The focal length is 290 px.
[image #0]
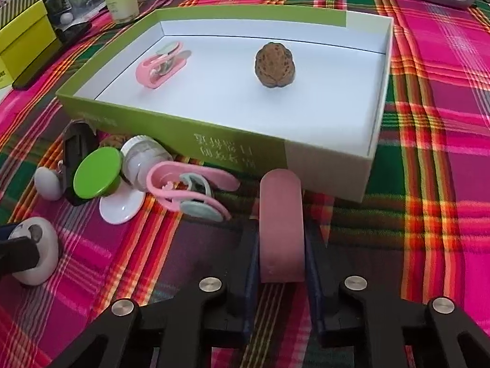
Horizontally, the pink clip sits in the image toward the left.
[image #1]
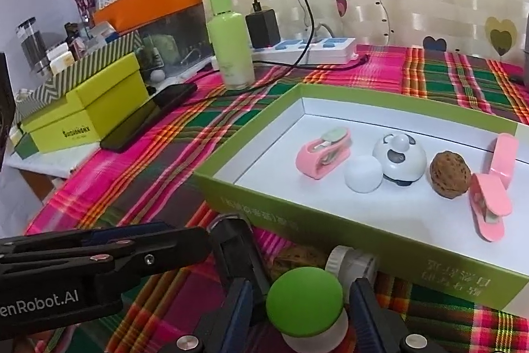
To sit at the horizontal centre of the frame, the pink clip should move left.
